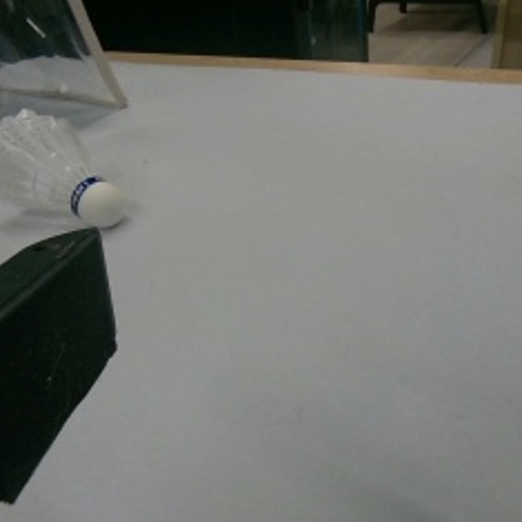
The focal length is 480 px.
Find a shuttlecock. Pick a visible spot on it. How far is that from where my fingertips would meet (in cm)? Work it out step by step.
Where the fingertips would meet: pixel (343, 283), depth ≈ 11.2 cm
Shuttlecock: pixel (36, 172), depth ≈ 27.3 cm
Ahead = object depth − fingertip depth = 27.3 − 11.2 = 16.1 cm
Right of the fingertips ≈ -16.1 cm
Down from the fingertips ≈ -5.4 cm
Straight-line distance = √(ahead² + right² + down²) = √(16.1² + (-16.1)² + (-5.4)²) = 23.4 cm
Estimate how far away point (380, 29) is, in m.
3.092
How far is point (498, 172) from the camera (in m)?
0.277
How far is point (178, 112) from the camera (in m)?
0.420
